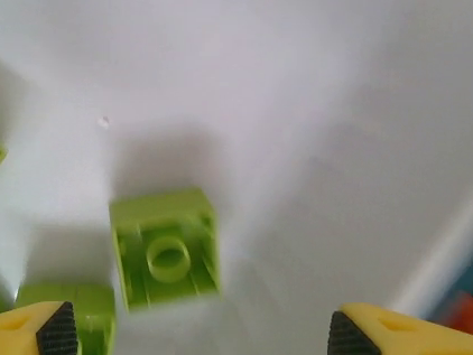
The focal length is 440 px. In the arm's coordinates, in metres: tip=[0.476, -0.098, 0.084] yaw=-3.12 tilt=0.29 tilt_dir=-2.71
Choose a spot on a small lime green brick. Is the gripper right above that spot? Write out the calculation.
Small lime green brick: at (166, 248)
Where the gripper would land: (164, 228)
Gap right in the picture ≈ 0.000 m
Gap up in the picture ≈ -0.008 m
Picture right, in the arm's axes = (cos(yaw), sin(yaw)) = (cos(-3.12), sin(-3.12)) = (-1.000, -0.022)
Picture up, in the arm's axes = (-sin(yaw), cos(yaw)) = (0.022, -1.000)
Move = gap right × picture right + gap up × picture up = 0.000 × (-1.000, -0.022) + (-0.008) × (0.022, -1.000) = (0.000, 0.008) m
Target = tip + move = (0.476, -0.098) + (0.000, 0.008) = (0.476, -0.090) m
Distance to move = √(0.000² + 0.008²) = 0.008 m
Lined up (within 0.02 m)? 0.008 < 0.02, so yes
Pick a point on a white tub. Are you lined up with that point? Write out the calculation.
White tub: at (291, 25)
Where the gripper would land: (164, 228)
Gap right in the picture ≈ 0.047 m
Gap up in the picture ≈ 0.057 m
Picture right, in the arm's axes = (cos(yaw), sin(yaw)) = (cos(-3.12), sin(-3.12)) = (-1.000, -0.022)
Picture up, in the arm's axes = (-sin(yaw), cos(yaw)) = (0.022, -1.000)
Move = gap right × picture right + gap up × picture up = 0.047 × (-1.000, -0.022) + 0.057 × (0.022, -1.000) = (-0.046, -0.058) m
Target = tip + move = (0.476, -0.098) + (-0.046, -0.058) = (0.430, -0.156) m
Distance to move = √((-0.046)² + (-0.058)²) = 0.074 m
Lined up (within 0.02 m)? 0.074 ≥ 0.02, so no
